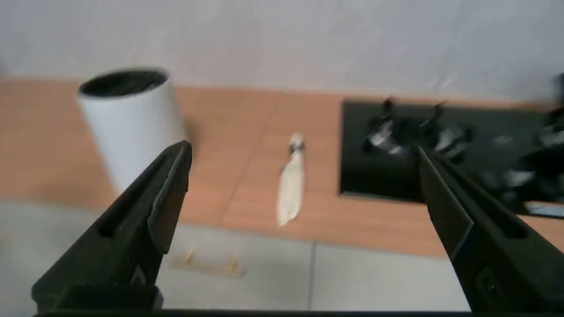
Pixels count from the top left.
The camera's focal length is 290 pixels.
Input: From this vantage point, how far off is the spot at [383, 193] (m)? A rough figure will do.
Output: About 0.49 m.
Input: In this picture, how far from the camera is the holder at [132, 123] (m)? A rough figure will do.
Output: About 0.45 m.
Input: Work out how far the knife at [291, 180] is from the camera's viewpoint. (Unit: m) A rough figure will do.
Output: About 0.51 m.
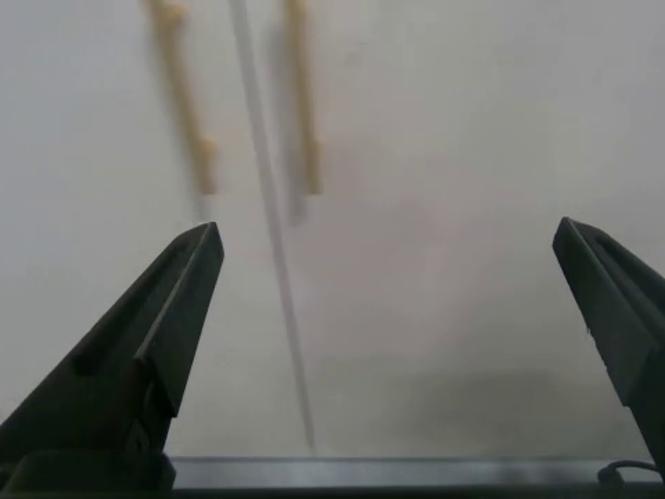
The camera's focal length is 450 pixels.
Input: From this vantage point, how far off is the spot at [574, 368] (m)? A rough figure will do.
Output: About 0.49 m.
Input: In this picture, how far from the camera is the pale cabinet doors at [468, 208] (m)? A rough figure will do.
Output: About 0.36 m.
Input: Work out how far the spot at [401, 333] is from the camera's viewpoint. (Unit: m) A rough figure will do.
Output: About 0.46 m.
